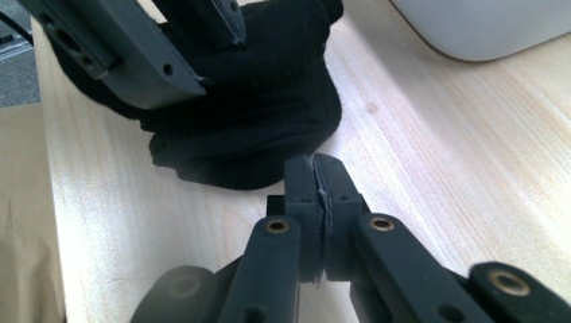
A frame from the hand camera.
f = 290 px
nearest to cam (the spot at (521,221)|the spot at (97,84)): spot at (97,84)
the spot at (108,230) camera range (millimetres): 123
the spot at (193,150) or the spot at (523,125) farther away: spot at (523,125)
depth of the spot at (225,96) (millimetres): 94
